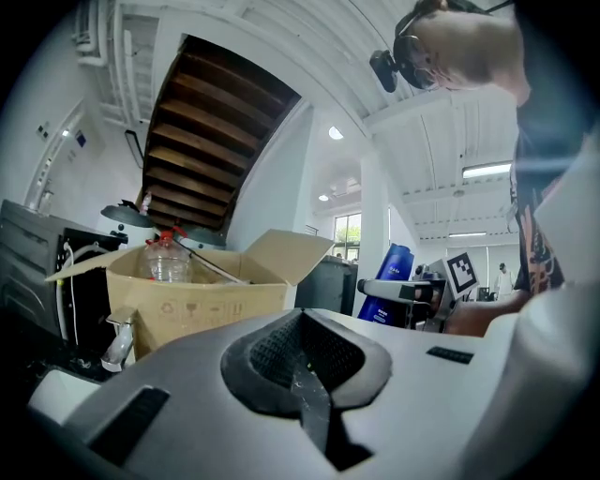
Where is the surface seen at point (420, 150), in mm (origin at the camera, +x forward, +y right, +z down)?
(1438, 1688, -1242)

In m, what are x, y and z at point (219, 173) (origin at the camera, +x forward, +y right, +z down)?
(1.542, -1.008, -0.810)

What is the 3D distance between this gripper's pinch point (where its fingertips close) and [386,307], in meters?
0.15

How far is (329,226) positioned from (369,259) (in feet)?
15.26

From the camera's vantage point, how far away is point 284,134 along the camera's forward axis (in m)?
1.43

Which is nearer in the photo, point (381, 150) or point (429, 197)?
point (381, 150)

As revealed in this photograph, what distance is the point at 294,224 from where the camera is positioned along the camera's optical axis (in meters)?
0.82

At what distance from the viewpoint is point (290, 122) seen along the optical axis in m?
1.43

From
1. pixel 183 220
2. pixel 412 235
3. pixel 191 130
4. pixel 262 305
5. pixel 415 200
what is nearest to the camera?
pixel 262 305

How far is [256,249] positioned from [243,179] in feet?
4.16

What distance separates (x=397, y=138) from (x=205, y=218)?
2.99 m

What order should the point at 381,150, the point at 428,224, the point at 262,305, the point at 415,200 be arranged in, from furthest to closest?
the point at 428,224
the point at 415,200
the point at 381,150
the point at 262,305

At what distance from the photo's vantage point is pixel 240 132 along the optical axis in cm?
126.4

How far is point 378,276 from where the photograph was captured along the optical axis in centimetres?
21.7

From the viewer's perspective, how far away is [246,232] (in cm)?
146.4

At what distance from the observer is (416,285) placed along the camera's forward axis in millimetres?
163

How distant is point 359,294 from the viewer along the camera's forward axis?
124.8 cm

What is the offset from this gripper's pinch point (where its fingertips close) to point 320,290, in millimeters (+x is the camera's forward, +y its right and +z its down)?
(886, 137, 326)

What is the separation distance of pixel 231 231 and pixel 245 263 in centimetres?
148.6

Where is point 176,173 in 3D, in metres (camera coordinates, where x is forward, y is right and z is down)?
(1.368, -1.576, -0.826)

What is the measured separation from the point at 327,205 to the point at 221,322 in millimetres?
5726

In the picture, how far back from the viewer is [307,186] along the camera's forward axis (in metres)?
0.91

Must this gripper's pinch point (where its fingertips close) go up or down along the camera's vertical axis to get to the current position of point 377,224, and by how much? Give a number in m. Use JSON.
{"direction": "up", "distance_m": 0.190}

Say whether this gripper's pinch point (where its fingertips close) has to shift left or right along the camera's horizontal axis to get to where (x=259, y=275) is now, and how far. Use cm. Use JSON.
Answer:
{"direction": "left", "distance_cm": 21.2}

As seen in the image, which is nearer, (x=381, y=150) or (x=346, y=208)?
(x=381, y=150)

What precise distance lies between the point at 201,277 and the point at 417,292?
37.65 inches

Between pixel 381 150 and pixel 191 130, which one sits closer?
pixel 191 130
